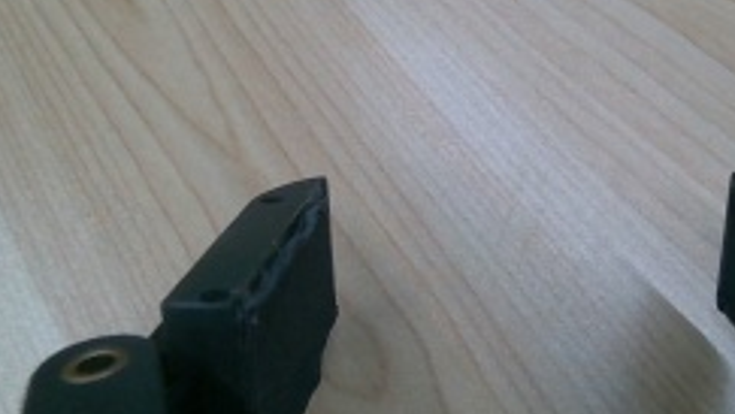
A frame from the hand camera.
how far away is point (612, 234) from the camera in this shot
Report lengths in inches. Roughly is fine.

approximately 5 inches

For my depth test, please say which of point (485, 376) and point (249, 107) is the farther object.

point (249, 107)

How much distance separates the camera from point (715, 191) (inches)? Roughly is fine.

approximately 5 inches

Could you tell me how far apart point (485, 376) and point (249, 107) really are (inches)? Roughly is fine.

approximately 3 inches

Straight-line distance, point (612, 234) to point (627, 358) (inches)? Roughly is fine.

approximately 1 inch

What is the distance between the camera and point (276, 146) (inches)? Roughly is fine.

approximately 5 inches

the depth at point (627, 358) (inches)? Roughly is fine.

approximately 4 inches

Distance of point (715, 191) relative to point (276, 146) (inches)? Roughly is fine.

approximately 3 inches

